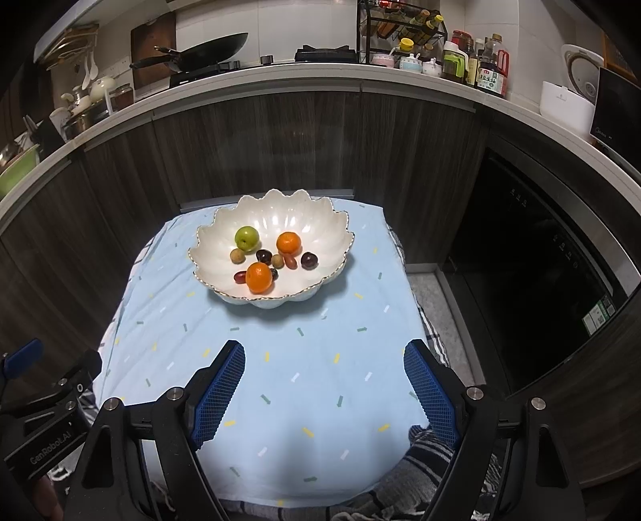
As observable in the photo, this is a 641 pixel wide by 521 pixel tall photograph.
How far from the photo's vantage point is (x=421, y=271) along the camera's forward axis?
1.042 m

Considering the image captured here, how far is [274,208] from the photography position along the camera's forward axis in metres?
0.503

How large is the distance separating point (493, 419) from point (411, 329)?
0.308 meters

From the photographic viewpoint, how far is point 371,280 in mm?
418

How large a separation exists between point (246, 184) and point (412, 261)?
2.322 ft

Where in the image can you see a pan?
(208,48)

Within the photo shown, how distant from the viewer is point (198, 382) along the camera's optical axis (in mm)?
77

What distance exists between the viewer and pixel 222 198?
71.8 cm

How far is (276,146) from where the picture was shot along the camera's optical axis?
611 mm

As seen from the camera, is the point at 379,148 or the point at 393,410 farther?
the point at 379,148

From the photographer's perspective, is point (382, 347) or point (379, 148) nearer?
point (382, 347)

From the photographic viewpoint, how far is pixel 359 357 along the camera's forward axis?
32.7 cm

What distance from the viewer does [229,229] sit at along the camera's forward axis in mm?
472

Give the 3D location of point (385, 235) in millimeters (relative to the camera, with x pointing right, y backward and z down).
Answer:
(124, -486, -83)

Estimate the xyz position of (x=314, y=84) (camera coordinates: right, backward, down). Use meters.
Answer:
(-0.023, -0.484, -0.484)

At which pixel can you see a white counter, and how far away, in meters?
(320, 76), 0.454 meters

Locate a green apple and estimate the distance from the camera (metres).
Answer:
(245, 238), 0.436 metres

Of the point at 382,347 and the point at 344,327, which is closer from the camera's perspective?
the point at 382,347

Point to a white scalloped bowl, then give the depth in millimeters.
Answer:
(304, 216), 498 millimeters

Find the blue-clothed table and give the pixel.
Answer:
(280, 360)

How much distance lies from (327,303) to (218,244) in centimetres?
24.2

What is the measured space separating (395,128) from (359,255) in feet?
1.367
